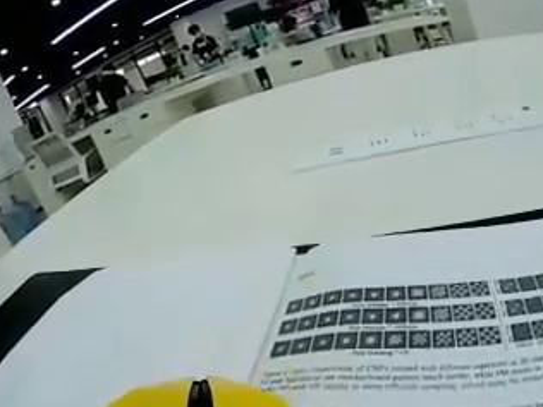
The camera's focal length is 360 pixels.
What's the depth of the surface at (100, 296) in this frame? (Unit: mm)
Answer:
231 millimetres
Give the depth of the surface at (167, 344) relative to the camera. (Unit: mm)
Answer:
161 millimetres
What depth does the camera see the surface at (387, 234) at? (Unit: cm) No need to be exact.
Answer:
20 centimetres
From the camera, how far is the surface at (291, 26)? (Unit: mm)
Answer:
3921 millimetres
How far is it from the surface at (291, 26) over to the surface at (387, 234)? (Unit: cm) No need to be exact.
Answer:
427 centimetres
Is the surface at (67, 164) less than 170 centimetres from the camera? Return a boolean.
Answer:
False
